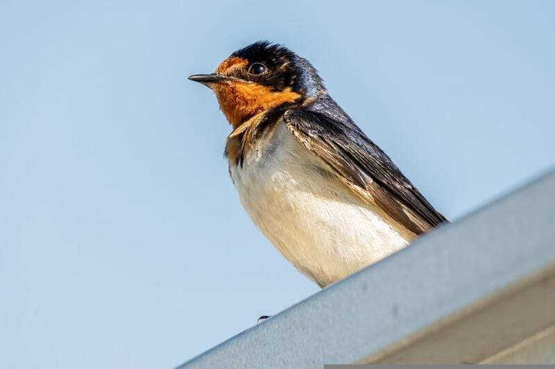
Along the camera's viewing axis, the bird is 14 inches out.
